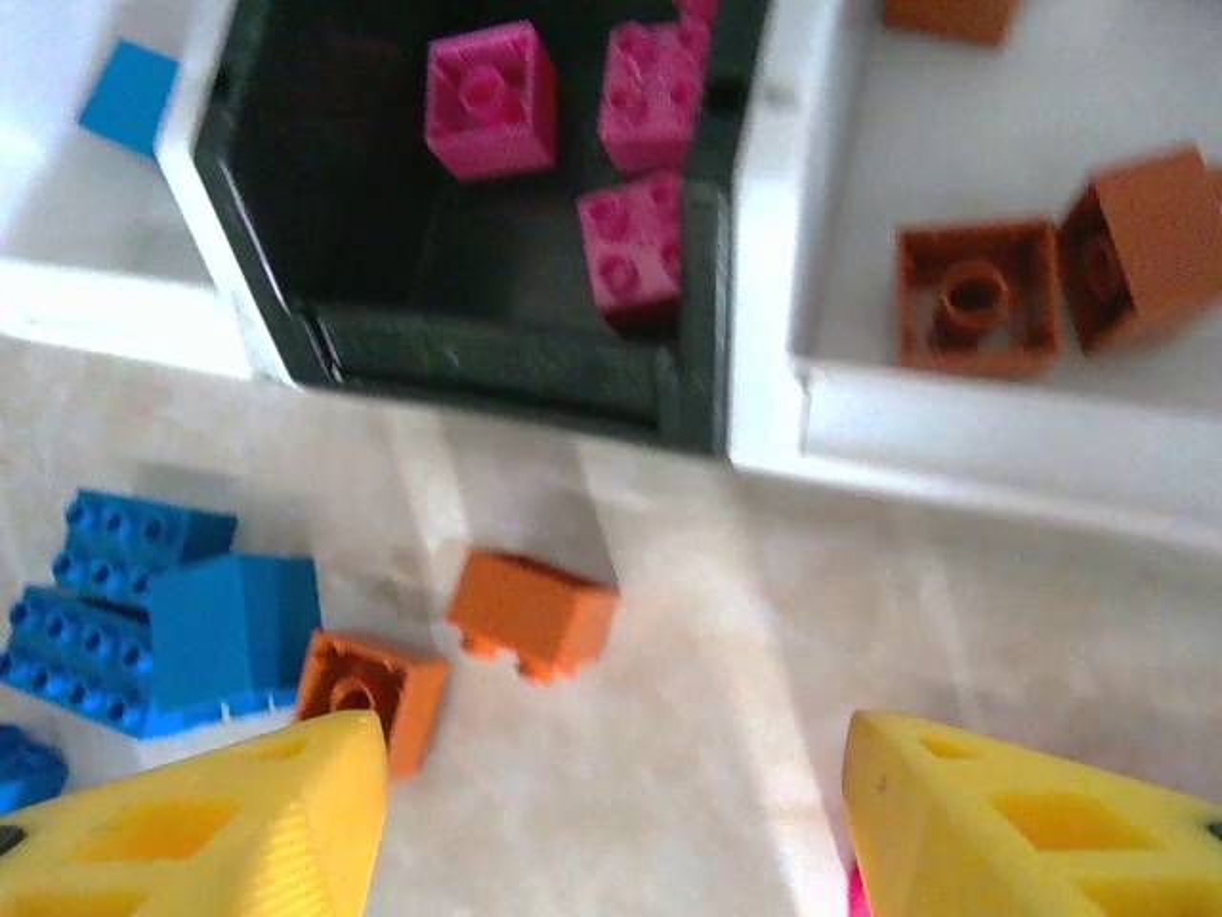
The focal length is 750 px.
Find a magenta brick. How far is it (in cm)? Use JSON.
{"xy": [631, 220], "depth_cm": 19.2}
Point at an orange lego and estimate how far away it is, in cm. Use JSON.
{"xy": [516, 602], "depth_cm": 17.6}
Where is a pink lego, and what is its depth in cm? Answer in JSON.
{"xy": [489, 104], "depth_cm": 21.3}
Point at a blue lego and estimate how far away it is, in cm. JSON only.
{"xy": [128, 100], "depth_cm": 23.7}
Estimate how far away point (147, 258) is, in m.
0.27
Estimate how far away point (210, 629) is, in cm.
20.0
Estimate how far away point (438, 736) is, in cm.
21.0
